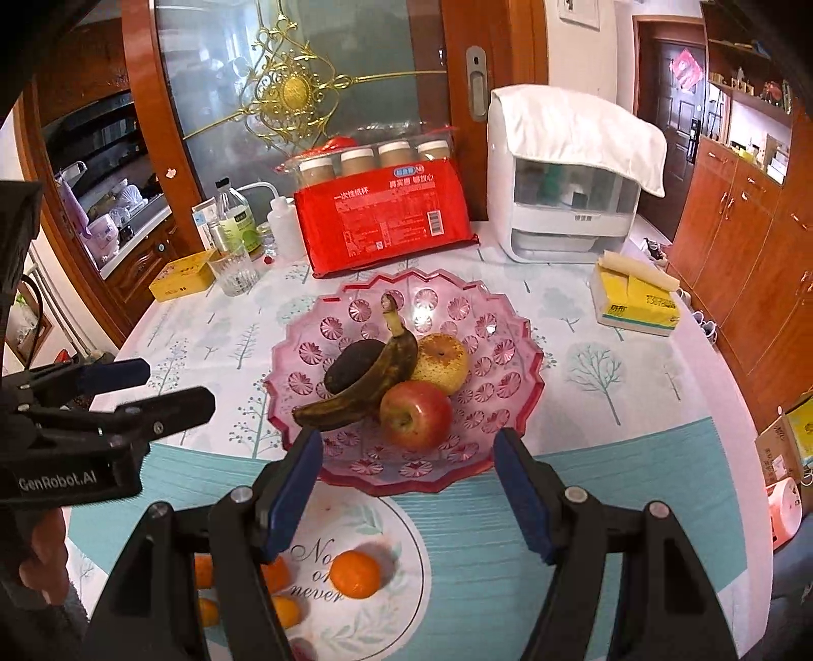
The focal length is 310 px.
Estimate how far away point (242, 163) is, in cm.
54.5
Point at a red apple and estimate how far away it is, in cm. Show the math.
Pixel: (416, 412)
Endpoints: (379, 415), (452, 415)
Apparent size = 452 − 379 = 73 px
Actual size ≈ 6.3 cm
Depth = focal length × actual size / apparent size = 310 × 6.3 / 73 = 26.8 cm
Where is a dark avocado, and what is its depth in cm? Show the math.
Pixel: (356, 359)
Endpoints: (328, 390), (374, 339)
Apparent size = √((374 − 328)² + (390 − 339)²) = 69 px
Actual size ≈ 7.4 cm
Depth = focal length × actual size / apparent size = 310 × 7.4 / 69 = 33.2 cm
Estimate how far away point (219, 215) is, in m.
0.52
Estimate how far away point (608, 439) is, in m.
0.28
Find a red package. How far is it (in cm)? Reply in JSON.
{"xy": [360, 221], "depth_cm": 46.2}
